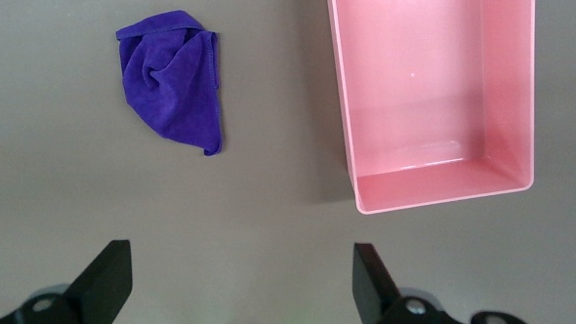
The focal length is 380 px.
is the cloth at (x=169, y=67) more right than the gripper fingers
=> No
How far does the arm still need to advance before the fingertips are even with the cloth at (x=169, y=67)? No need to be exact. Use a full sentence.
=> To be level with the cloth at (x=169, y=67), the gripper must still advance 364 millimetres.
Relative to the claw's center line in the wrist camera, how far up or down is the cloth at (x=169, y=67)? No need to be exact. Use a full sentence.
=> Measured in the wrist cam image, the cloth at (x=169, y=67)'s vertical distance from the end effector's aim line is 80 millimetres up.
